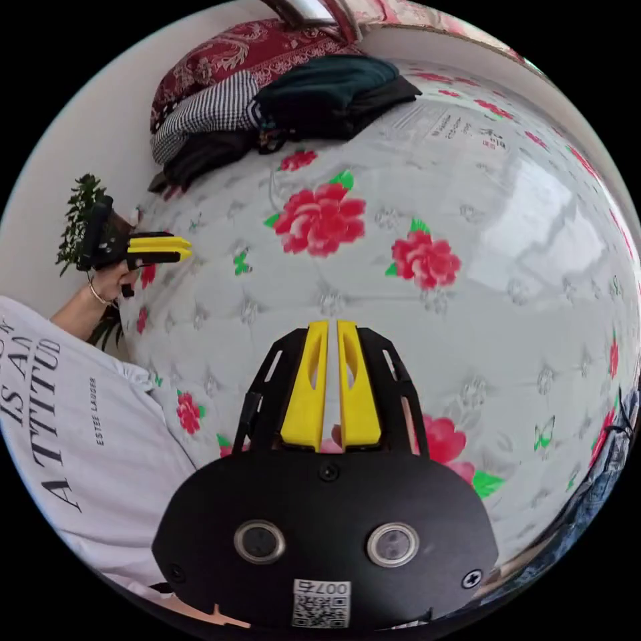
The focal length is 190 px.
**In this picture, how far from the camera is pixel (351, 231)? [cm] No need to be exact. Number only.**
25

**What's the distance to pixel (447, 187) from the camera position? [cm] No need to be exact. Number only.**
21

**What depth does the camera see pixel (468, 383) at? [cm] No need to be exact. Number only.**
17

